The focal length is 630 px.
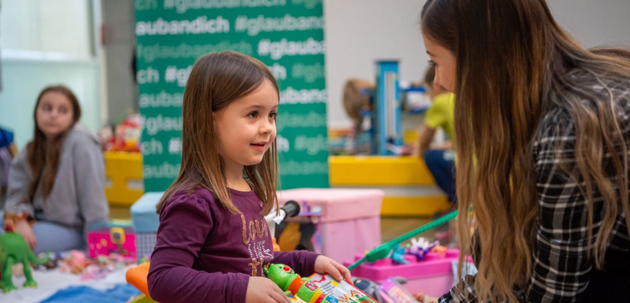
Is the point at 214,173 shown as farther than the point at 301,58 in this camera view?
No

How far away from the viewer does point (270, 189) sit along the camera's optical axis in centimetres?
160

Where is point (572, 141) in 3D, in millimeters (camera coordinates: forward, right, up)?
(1065, 436, 17)

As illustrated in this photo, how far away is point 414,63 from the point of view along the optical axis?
6.91 metres

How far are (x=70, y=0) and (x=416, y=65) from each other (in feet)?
13.4

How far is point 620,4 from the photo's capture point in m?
1.94

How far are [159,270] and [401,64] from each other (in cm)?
595

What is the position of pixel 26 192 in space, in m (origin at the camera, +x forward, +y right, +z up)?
(3.27, -1.49, -0.21)

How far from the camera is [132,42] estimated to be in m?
8.05

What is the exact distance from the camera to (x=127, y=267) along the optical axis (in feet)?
9.46

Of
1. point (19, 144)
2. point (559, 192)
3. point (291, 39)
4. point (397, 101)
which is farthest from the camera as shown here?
point (19, 144)

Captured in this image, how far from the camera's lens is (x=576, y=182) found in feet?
3.48

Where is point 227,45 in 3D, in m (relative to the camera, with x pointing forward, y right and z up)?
(3.12, -0.43, 0.53)

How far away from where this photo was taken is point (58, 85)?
3.35m

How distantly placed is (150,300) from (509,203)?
114 centimetres

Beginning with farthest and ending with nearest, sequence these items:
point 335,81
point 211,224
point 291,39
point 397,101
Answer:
point 335,81 > point 397,101 > point 291,39 > point 211,224

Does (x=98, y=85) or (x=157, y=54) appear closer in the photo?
(x=157, y=54)

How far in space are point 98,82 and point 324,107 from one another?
18.2 ft

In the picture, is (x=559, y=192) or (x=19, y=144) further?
(x=19, y=144)

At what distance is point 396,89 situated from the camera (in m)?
4.48

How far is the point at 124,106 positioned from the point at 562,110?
7641mm

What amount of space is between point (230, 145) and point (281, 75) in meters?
1.71

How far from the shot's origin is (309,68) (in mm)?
3090
